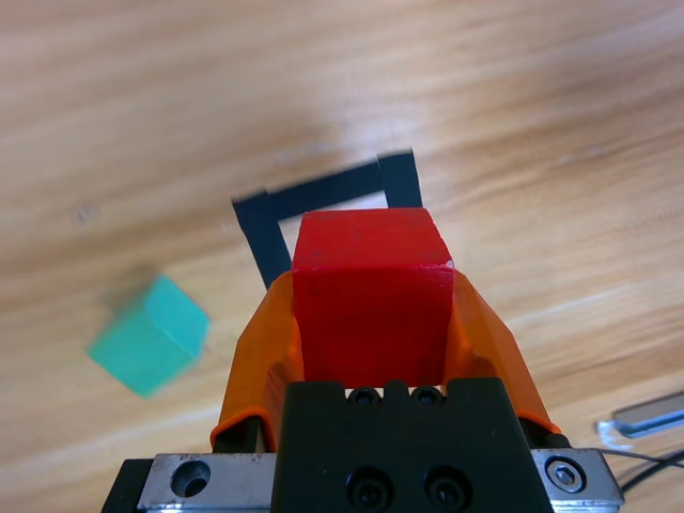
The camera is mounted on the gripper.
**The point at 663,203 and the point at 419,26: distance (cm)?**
Just about 19.1 centimeters.

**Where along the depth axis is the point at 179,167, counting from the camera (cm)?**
Its depth is about 21.8 centimeters.

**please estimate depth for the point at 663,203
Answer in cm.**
26.2 centimeters from the camera.

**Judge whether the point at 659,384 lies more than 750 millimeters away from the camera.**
no

